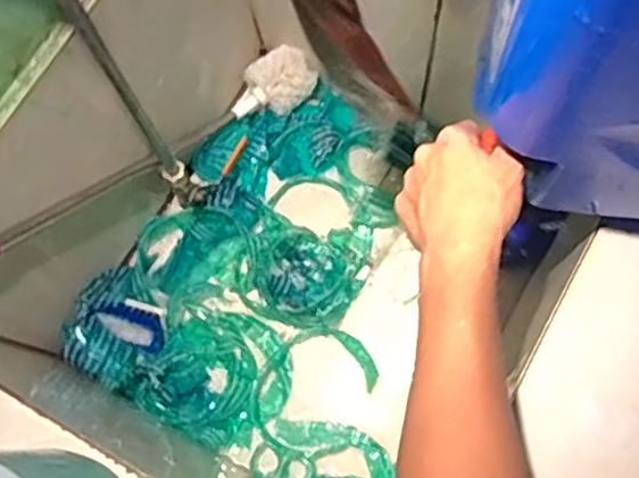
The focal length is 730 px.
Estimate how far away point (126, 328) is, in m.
0.87
